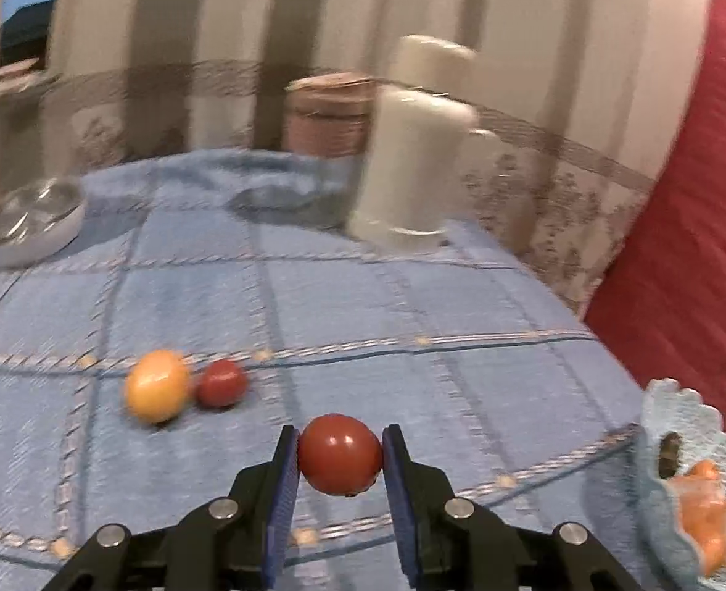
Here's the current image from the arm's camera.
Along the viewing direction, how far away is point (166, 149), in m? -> 0.496 m
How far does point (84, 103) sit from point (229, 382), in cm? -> 47.6 cm
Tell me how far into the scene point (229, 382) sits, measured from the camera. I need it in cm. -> 20.3 cm
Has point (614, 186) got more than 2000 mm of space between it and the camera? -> no
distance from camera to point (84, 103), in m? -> 0.371 m
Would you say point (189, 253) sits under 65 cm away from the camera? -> yes
